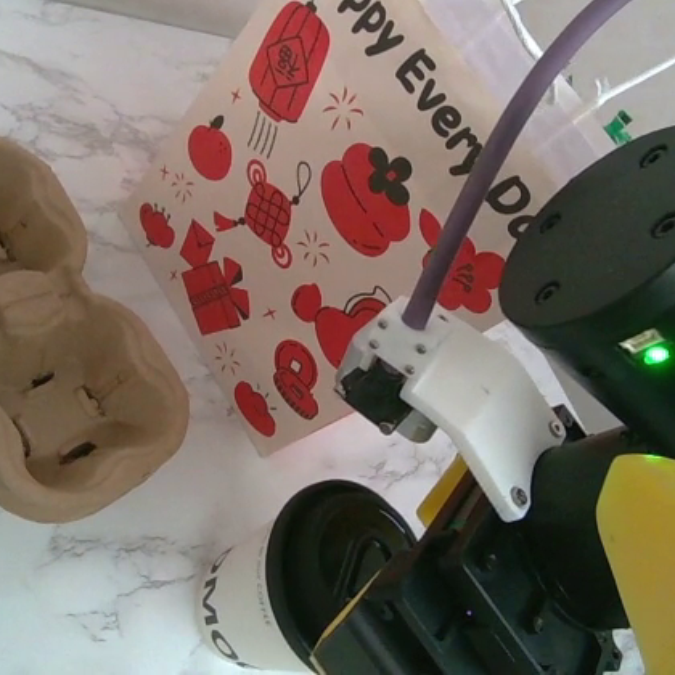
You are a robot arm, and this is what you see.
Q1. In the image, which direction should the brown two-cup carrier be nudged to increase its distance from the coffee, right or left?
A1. left

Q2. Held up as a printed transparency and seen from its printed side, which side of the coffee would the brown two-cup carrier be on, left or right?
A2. left

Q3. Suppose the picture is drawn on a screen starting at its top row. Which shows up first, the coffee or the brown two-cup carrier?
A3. the brown two-cup carrier

